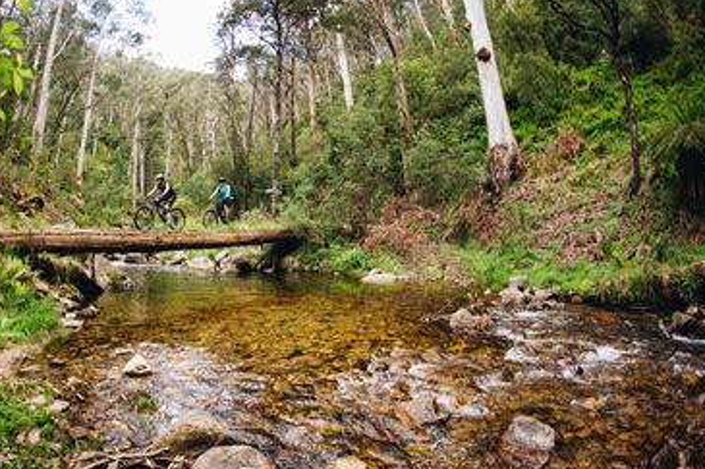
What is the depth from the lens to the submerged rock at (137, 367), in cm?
524.6
